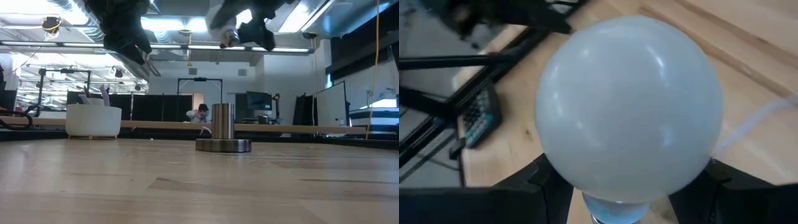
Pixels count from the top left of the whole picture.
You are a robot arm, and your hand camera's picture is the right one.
(1) By what amount is the spot at (510, 134) deeper than the lightbulb at (629, 100)? [cm] Reply in plain English.
Solution: The gap is 39 cm.
(2) By what amount is the spot at (518, 55) deeper than the spot at (733, 138)? [cm] Reply in plain English.
Solution: The gap is 26 cm.
(3) By what amount is the spot at (427, 169) deeper than the spot at (654, 137)? [cm] Reply in plain English.
Solution: The gap is 48 cm.
(4) By what amount is the spot at (672, 12) deeper than the spot at (712, 57)? [cm] Reply in plain English.
Solution: The gap is 7 cm.
(5) How far is the spot at (510, 134) located from the lightbulb at (629, 100)? [cm] Reply in plain English.
Solution: The distance is about 44 cm.
